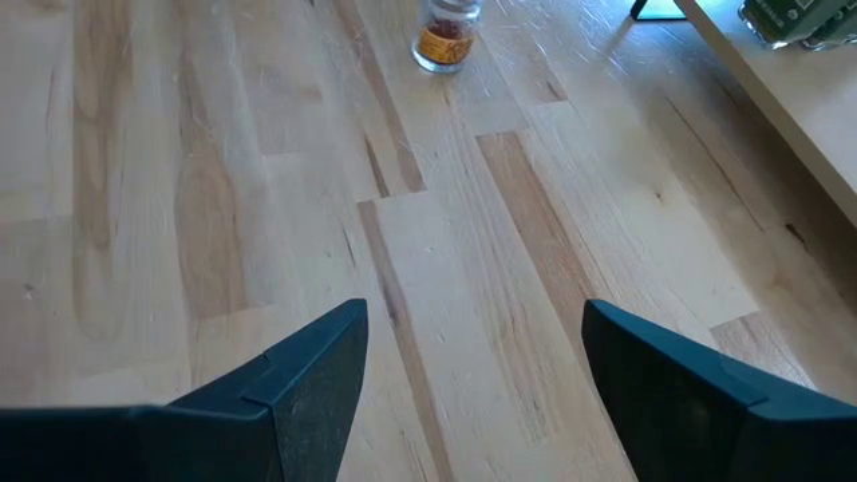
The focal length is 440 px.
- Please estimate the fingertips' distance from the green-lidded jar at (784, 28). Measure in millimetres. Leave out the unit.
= 340
